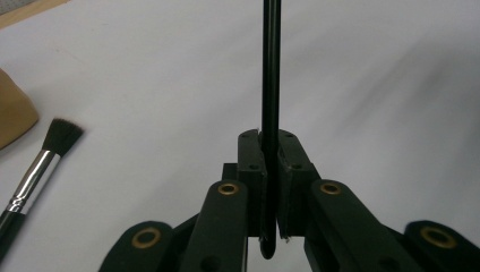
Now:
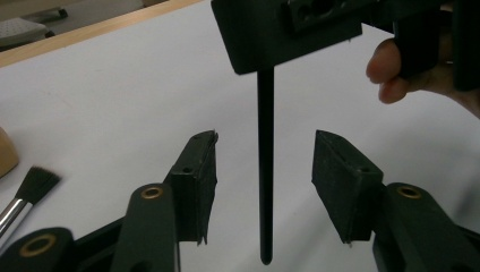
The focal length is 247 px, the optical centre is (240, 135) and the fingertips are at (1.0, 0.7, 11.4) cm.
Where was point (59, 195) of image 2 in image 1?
[85, 148]
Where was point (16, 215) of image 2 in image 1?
[46, 166]
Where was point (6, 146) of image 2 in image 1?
[24, 101]
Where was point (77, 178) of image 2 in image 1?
[100, 130]
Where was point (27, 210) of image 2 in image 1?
[56, 161]
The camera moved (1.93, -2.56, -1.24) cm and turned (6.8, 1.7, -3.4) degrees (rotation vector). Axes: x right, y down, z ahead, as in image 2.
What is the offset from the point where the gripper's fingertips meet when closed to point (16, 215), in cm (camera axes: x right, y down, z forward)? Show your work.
In image 1: (46, 166)
Lens distortion: small
Without the rotation = (46, 166) rotated by (-6.8, -1.7, 3.4) degrees = (27, 185)
Disparity in y = 185 - 215 = -30 px
Pixels from centre = 185 - 135 = 50 px
Depth = (focal length * move down - pixels from centre * move ahead) / disparity = (247 * (-2.56) - 50 * (-1.24)) / (-30) = (-632.32 - (-62)) / (-30) = -570.32 / (-30) = 19.0 cm
Right of the camera ~ -17.4 cm
Down from the camera ~ 6.2 cm
From the fingertips = (right, down, depth) - fingertips = (-17.4, 6.2, 19.0) - (1.0, 0.7, 11.4) = (-18.4, 5.5, 7.6) cm
Is that point where the fingertips would close? no
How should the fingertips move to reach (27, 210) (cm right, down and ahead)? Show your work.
In image 1: (56, 161)
Lens distortion: small
Without the rotation = (56, 161) rotated by (-6.8, -1.7, 3.4) degrees = (39, 180)
Disparity in y = 180 - 210 = -30 px
Pixels from centre = 180 - 135 = 45 px
Depth = (focal length * move down - pixels from centre * move ahead) / disparity = (247 * (-2.56) - 45 * (-1.24)) / (-30) = (-632.32 - (-55.8)) / (-30) = -576.52 / (-30) = 19.2 cm
Right of the camera ~ -16.8 cm
Down from the camera ~ 5.9 cm
From the fingertips = (right, down, depth) - fingertips = (-16.8, 5.9, 19.2) - (1.0, 0.7, 11.4) = (-17.8, 5.2, 7.8) cm
Is that point where the fingertips would close? no
